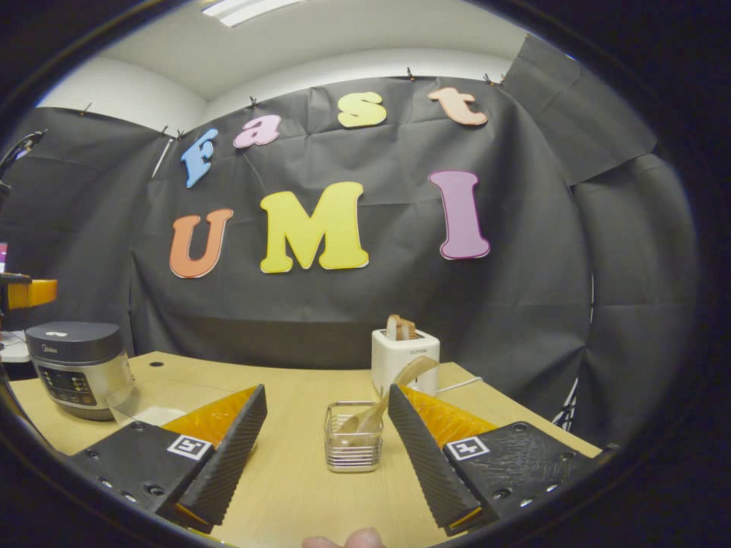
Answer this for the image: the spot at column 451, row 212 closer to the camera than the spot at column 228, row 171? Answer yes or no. yes
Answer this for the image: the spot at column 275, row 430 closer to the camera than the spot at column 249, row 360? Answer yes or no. yes
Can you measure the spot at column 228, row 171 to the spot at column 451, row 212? about 86.6 centimeters
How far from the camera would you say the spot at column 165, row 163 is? about 93.9 centimeters
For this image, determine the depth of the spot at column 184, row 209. about 86.1 centimeters
